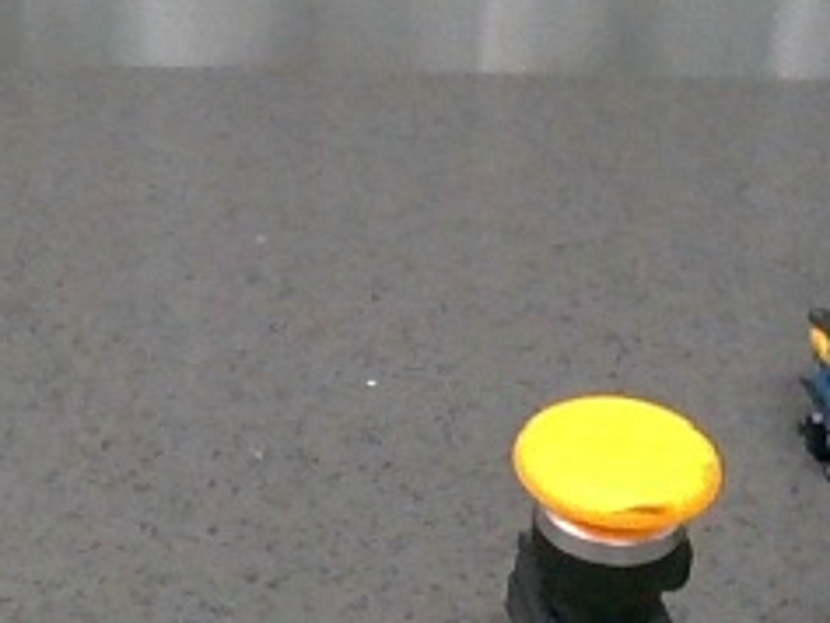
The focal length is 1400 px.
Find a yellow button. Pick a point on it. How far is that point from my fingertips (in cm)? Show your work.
Where the fingertips would meet: at (466, 589), depth ≈ 10.2 cm
Yellow button: at (611, 463), depth ≈ 25.7 cm
Ahead = object depth - fingertip depth = 25.7 - 10.2 = 15.5 cm
Right of the fingertips ≈ 4.2 cm
Down from the fingertips ≈ 0.5 cm
Distance = √(ahead² + right² + down²) = √(15.5² + 4.2² + 0.5²) = 16.1 cm
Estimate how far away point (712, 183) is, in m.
0.562
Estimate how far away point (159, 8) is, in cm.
66.1
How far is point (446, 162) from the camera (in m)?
0.579
